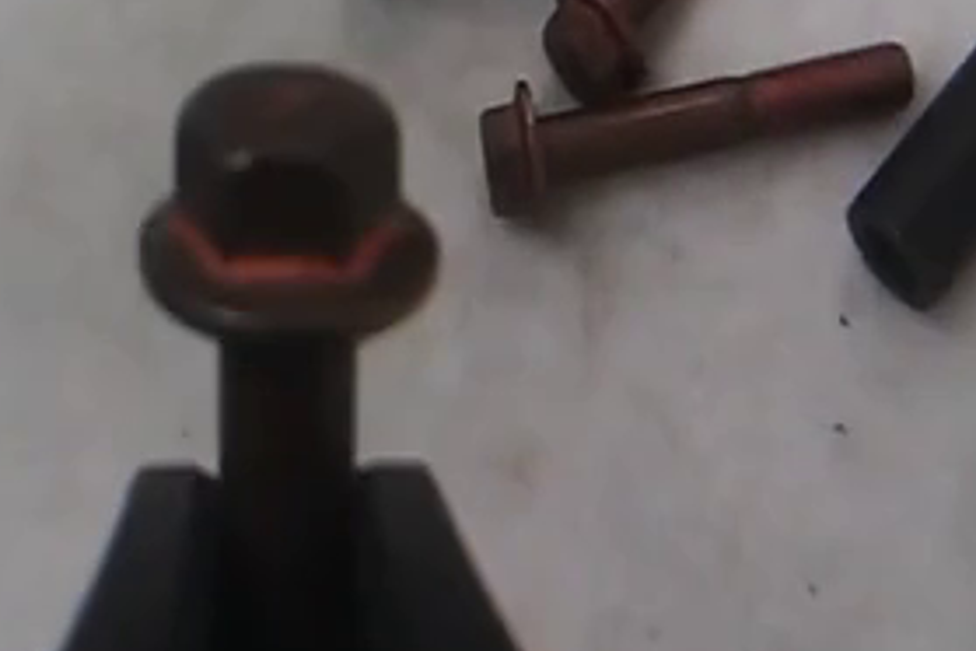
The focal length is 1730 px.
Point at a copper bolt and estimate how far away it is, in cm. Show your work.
Position in the image: (533, 152)
Opposite edges: (486, 160), (897, 45)
Apparent span = sqrt((897 - 486)^2 + (160 - 45)^2) = 427 px
Physical span ≈ 6.3 cm
Distance = focal length * physical span / apparent span = 1730 * 6.3 / 427 = 25.5 cm
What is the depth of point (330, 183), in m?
0.10
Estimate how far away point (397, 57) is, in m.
0.28
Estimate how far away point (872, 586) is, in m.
0.24
